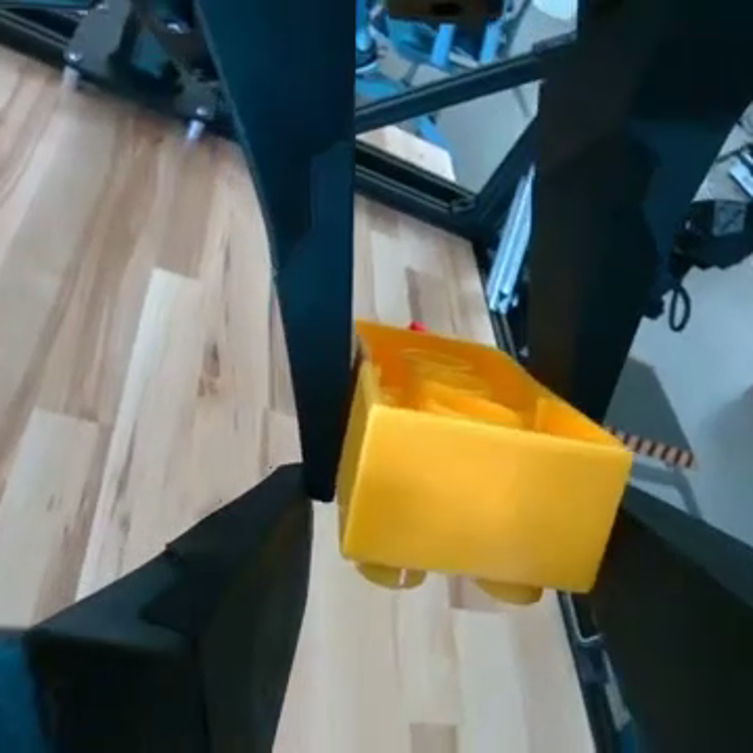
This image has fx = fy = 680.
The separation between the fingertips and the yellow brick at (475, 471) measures 3.1 cm.
